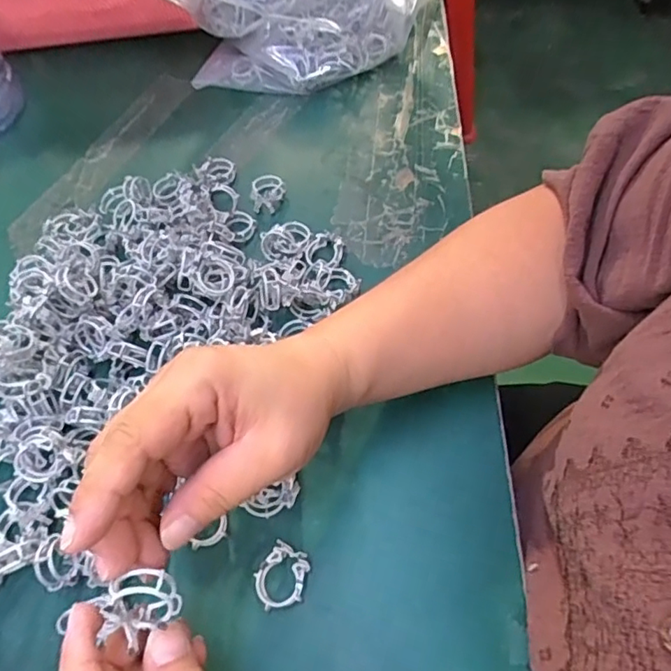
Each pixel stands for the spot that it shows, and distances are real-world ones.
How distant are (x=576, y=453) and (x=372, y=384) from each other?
0.10 m

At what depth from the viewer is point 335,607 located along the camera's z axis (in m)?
0.28

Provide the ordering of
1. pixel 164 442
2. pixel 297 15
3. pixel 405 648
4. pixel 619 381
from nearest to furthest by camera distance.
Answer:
pixel 164 442 → pixel 619 381 → pixel 405 648 → pixel 297 15

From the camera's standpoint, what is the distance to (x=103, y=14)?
51.4 centimetres

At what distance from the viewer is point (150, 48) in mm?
535

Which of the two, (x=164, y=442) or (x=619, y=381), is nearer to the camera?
(x=164, y=442)

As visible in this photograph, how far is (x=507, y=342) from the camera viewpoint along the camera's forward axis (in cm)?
30.4

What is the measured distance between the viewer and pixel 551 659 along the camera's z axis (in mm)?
233

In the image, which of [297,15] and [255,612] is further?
[297,15]

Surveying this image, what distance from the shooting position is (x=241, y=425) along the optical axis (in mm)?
222

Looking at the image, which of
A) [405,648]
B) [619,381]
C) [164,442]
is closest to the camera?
[164,442]

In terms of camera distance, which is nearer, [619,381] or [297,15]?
[619,381]

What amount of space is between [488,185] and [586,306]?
3.803 ft

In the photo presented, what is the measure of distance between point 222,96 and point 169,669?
450 millimetres

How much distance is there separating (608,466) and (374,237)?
23.4 cm

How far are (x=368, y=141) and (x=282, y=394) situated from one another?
0.965 feet

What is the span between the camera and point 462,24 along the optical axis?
1103 millimetres

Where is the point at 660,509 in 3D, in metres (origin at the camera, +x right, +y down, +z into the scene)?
(0.117, 0.063, 0.197)

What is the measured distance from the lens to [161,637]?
8.35 inches

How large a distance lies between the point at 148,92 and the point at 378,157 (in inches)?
9.27

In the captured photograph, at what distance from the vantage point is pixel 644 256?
0.25 m

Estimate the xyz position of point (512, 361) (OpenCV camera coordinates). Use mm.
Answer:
(102, 15, 315)

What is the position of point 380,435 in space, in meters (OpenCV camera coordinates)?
(0.027, 0.059, 0.327)
